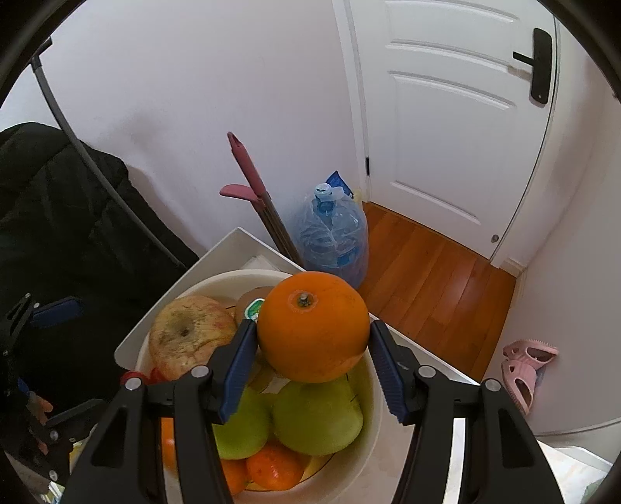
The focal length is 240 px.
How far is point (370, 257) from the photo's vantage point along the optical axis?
3.666ft

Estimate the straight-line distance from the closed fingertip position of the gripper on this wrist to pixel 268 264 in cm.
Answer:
9.9

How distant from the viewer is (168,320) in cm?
14.0

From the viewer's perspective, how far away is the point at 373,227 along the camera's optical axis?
4.002ft

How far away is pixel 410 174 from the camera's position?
0.991 m

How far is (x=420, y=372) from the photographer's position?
76mm

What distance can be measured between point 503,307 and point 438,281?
14.24 inches

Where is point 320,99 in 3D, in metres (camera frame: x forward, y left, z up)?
(0.761, -0.036, 0.636)

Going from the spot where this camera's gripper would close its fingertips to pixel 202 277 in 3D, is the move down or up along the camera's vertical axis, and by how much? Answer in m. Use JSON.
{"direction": "up", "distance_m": 0.024}

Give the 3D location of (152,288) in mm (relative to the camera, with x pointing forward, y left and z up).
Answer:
(431, 343, -53)

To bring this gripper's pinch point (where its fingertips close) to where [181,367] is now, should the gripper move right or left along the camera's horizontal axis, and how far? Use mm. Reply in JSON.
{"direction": "left", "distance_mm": 81}

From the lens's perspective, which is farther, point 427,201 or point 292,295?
point 427,201

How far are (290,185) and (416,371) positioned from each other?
0.898m

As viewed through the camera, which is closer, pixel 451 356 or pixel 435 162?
pixel 451 356

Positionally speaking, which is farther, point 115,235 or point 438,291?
point 438,291

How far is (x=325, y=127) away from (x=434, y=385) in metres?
0.997

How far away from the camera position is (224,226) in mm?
760

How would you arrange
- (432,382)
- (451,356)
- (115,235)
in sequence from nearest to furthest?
(432,382) → (115,235) → (451,356)

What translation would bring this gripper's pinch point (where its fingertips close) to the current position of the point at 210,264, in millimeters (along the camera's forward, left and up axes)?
(86, 98, 37)

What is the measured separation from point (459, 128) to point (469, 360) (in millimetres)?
899

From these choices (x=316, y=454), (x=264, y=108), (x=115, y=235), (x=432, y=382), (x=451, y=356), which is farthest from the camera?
(x=451, y=356)

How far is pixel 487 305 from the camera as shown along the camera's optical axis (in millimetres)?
848

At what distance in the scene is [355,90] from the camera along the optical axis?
810 millimetres

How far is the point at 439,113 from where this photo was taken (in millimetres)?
667

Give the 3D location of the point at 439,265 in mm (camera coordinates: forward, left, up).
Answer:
(1017, -610, -5)

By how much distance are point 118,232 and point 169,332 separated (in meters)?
0.368

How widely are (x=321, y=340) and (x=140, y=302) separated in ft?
1.562
